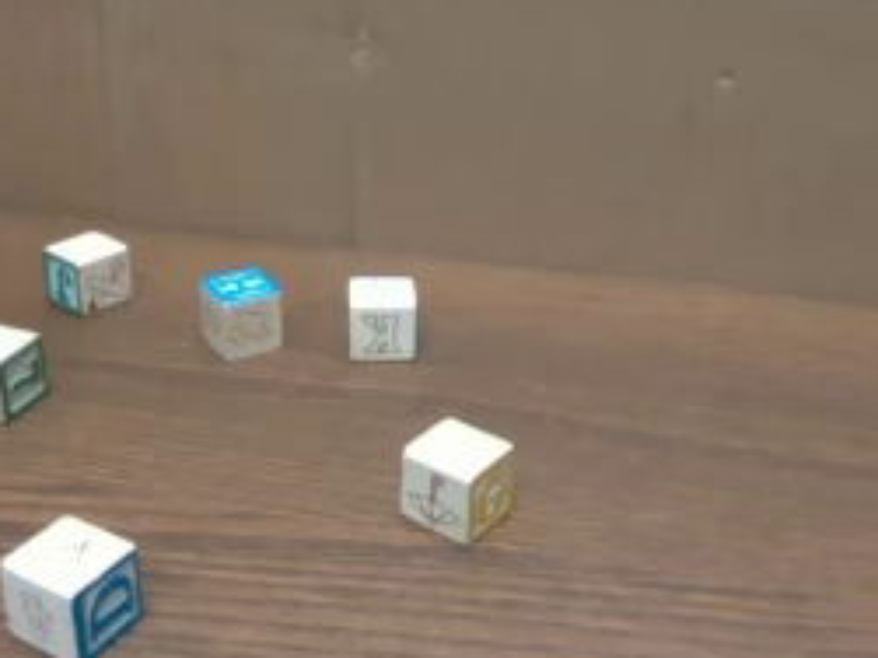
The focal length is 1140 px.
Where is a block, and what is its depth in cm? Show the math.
Location: (71, 568)
Endpoints: (16, 636), (129, 542)
Apparent size = sqrt((129 - 16)**2 + (636 - 542)**2) = 147 px
Physical size ~ 4.6 cm
Depth = focal length * physical size / apparent size = 1140 * 4.6 / 147 = 35.7 cm
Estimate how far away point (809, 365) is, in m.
0.540
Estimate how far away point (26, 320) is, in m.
0.559
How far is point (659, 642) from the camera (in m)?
0.367
